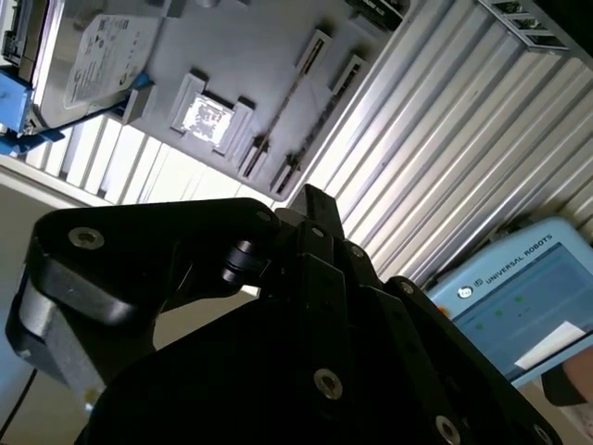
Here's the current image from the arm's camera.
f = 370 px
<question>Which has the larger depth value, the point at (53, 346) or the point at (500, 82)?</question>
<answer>point at (500, 82)</answer>
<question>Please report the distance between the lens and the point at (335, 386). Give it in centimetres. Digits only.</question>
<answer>6.3</answer>
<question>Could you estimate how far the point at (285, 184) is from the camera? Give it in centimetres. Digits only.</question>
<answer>35.1</answer>
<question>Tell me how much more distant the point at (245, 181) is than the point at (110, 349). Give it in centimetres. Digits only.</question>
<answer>30.3</answer>
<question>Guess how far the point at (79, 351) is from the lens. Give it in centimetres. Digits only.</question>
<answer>6.6</answer>
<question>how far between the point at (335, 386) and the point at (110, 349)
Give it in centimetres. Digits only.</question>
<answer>4.2</answer>
